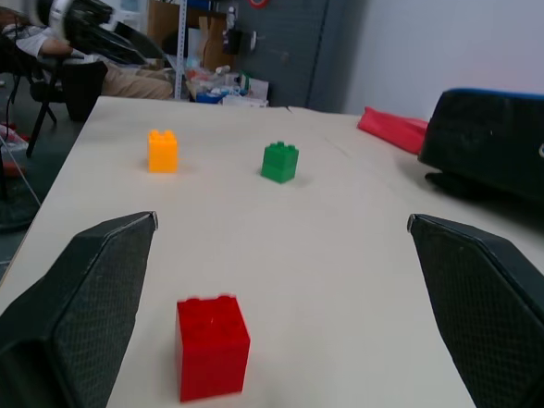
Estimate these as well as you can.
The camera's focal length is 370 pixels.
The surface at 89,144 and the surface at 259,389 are 36.9 cm apart.
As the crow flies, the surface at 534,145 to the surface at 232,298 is 38.0 cm.
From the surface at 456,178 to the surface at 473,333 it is 44.1 cm.
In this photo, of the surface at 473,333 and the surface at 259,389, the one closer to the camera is the surface at 473,333.
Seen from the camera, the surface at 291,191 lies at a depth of 40.9 cm.
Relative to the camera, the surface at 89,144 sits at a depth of 43.2 cm.
